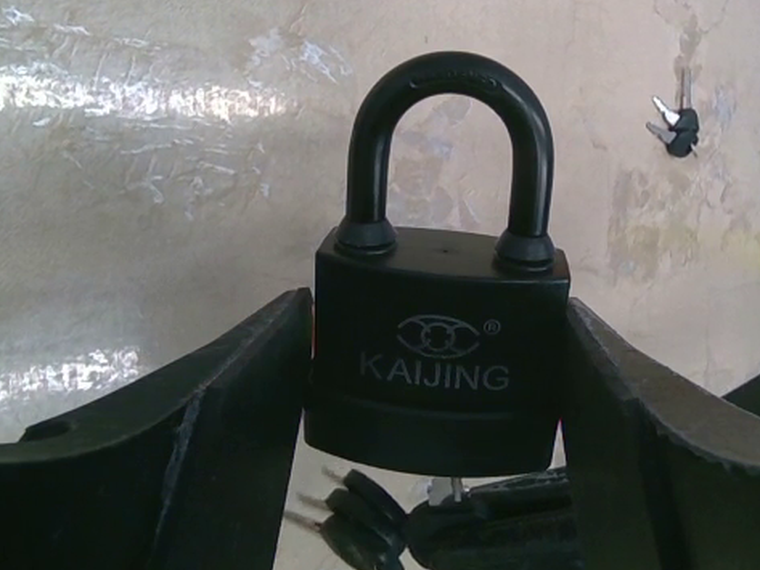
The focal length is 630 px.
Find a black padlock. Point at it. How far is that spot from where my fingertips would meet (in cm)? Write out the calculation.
Where the fingertips would meet: pixel (431, 307), depth ≈ 14.8 cm
Black padlock: pixel (441, 326), depth ≈ 12.2 cm
Forward = object depth - fingertip depth = 12.2 - 14.8 = -2.6 cm
Right of the fingertips ≈ 0.3 cm
Down from the fingertips ≈ -0.1 cm
Total distance = sqrt(forward^2 + right^2 + down^2) = sqrt((-2.6)^2 + 0.3^2 + (-0.1)^2) = 2.6 cm
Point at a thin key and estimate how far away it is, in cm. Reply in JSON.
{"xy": [354, 543], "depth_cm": 18.2}
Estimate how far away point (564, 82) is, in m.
0.371
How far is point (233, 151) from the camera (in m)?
0.230
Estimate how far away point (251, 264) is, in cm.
23.8
